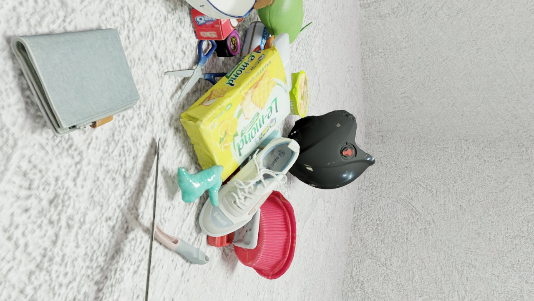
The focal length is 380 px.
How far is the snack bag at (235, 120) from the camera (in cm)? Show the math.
Edges: (193, 149), (286, 66)
True size ≈ 22.9 cm
Size in the image = sqrt((286 - 193)^2 + (149 - 66)^2) = 125 px
Depth = focal length * true size / size in the image = 380 * 22.9 / 125 = 69.6 cm
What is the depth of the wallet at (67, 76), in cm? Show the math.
Edges: (65, 32), (96, 125)
True size ≈ 11.0 cm
Size in the image = sqrt((96 - 65)^2 + (125 - 32)^2) = 98 px
Depth = focal length * true size / size in the image = 380 * 11.0 / 98 = 42.7 cm
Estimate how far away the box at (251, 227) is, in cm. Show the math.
Edges: (232, 178), (218, 247)
True size ≈ 14.4 cm
Size in the image = sqrt((232 - 218)^2 + (247 - 178)^2) = 70 px
Depth = focal length * true size / size in the image = 380 * 14.4 / 70 = 78.2 cm
